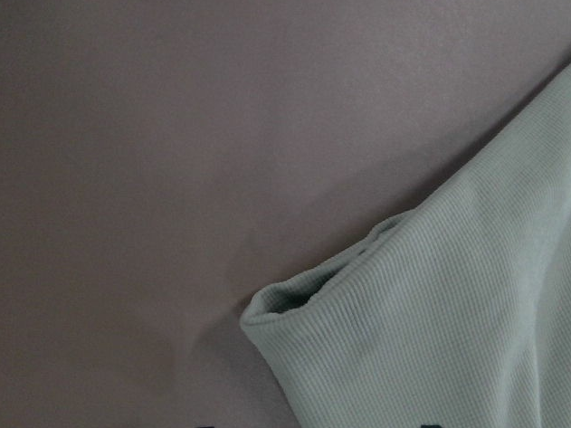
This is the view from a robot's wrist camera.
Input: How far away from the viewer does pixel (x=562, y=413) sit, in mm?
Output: 227 millimetres
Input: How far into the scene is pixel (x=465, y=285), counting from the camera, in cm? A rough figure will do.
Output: 18 centimetres
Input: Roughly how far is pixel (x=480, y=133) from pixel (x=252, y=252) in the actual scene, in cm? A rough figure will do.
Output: 13 centimetres
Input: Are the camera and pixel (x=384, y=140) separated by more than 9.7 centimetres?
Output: yes
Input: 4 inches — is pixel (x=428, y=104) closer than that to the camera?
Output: no
